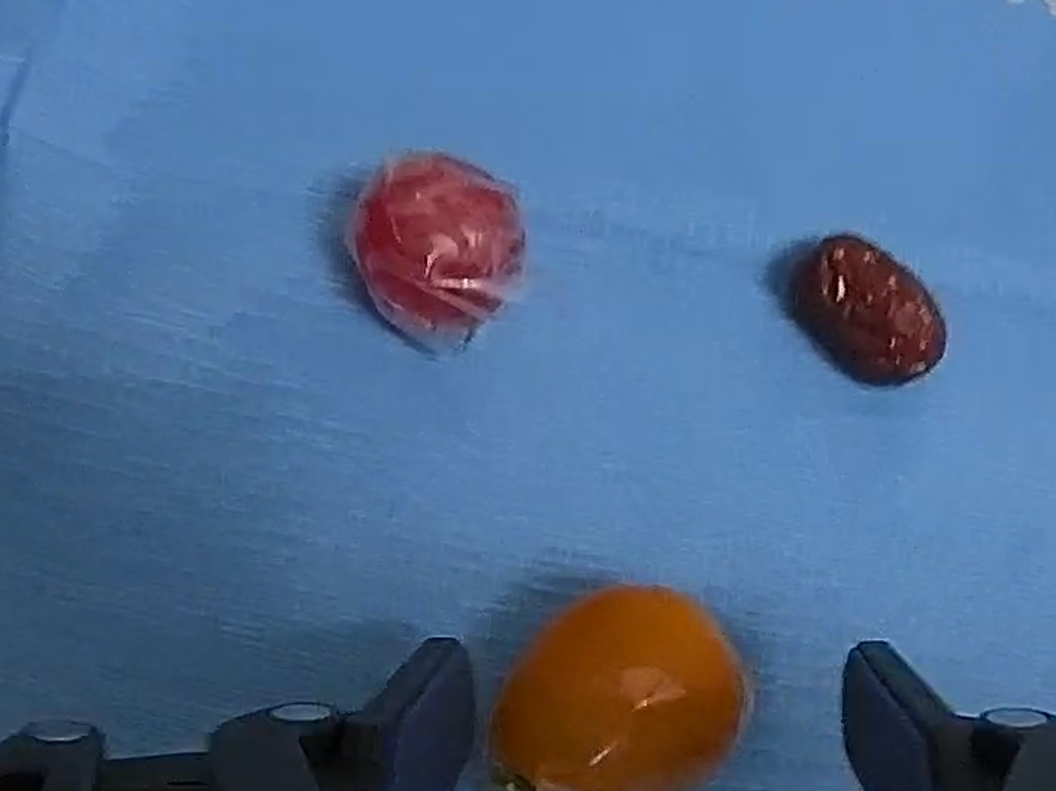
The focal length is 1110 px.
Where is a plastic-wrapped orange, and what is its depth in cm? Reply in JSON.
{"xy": [626, 702], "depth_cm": 16.0}
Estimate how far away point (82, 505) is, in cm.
17.7
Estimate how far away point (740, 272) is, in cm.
23.1
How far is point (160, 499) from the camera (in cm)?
18.1
